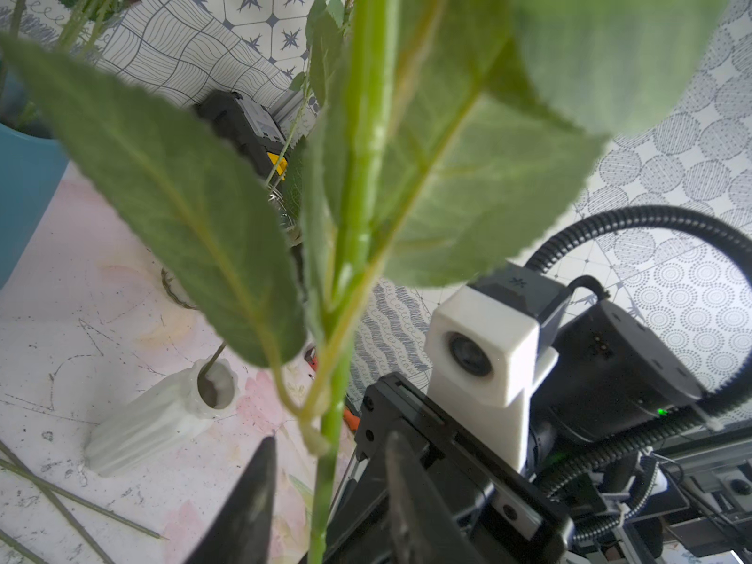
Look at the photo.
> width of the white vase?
My estimate is 0.052 metres.
